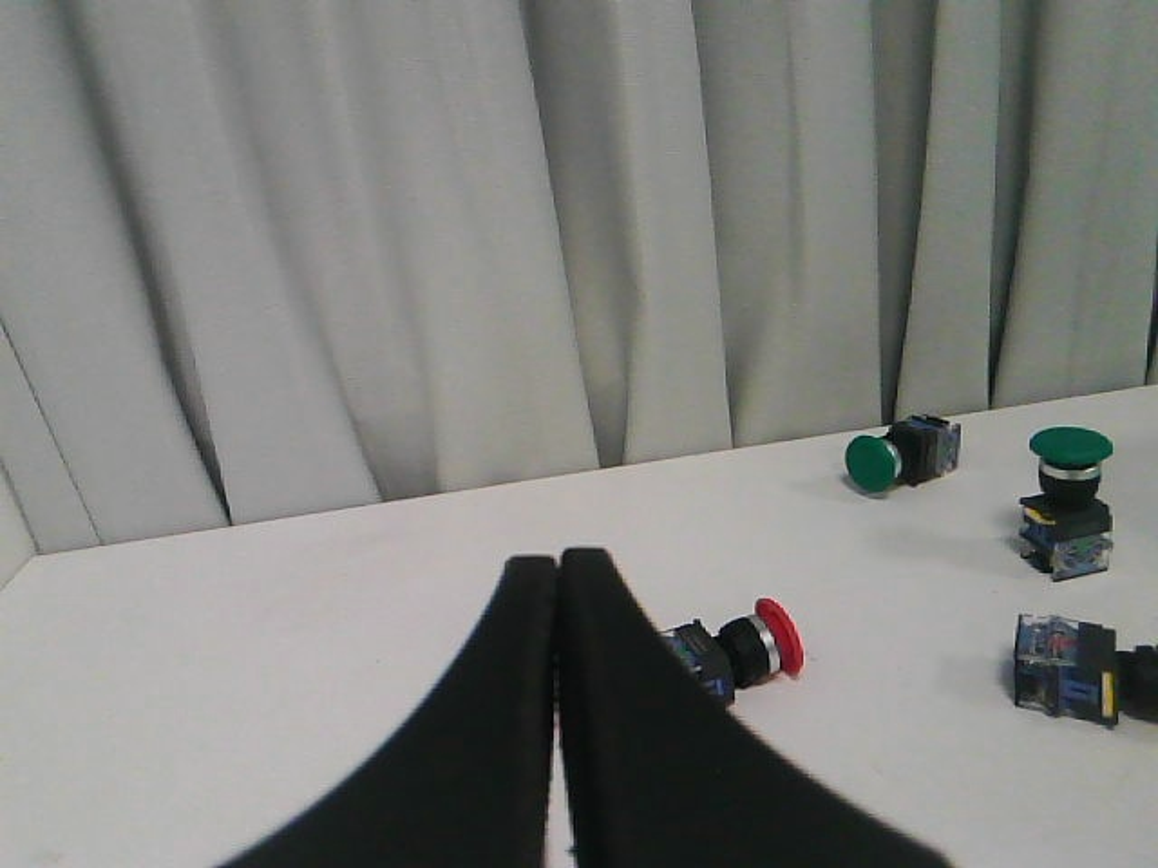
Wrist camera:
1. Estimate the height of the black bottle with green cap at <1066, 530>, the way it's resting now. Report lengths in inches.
2.8 in
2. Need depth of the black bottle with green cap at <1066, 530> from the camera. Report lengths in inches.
18.4 in
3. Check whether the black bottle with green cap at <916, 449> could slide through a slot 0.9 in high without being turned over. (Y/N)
N
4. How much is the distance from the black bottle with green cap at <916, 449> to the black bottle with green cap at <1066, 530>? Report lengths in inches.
4.8 in
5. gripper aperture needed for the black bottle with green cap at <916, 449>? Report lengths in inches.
1.7 in
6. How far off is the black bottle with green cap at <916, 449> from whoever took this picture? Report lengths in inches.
22.8 in
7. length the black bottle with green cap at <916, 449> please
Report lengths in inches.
3.1 in
